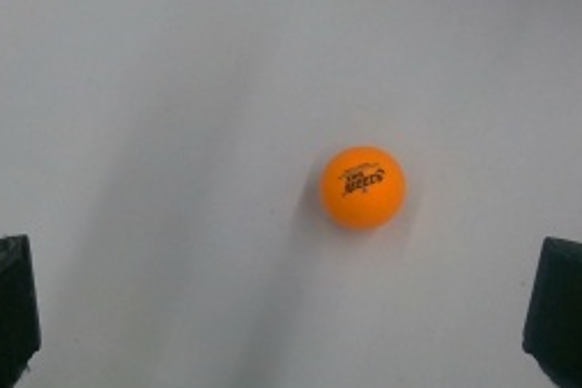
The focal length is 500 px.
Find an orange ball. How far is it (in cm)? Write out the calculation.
Location: (364, 180)
Edges: (320, 188), (406, 188)
Apparent size = 406 - 320 = 86 px
Real size ~ 3.8 cm
Distance from the camera = focal length * real size / apparent size = 500 * 3.8 / 86 = 22.1 cm
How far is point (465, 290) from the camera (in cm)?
24.2
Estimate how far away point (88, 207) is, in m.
0.295
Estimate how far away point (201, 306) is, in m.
0.268
